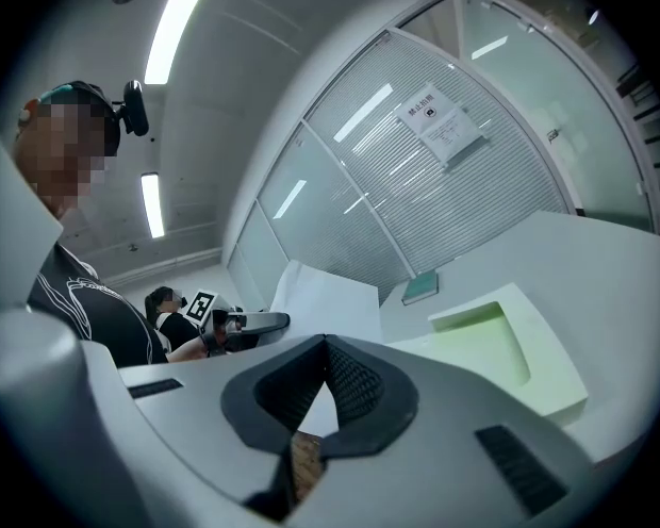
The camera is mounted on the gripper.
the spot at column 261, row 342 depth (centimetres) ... 25.2
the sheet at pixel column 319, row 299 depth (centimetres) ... 27.1
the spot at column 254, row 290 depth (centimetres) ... 258.2
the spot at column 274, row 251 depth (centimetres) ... 193.9
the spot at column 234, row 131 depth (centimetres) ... 172.9
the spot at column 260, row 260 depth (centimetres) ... 221.0
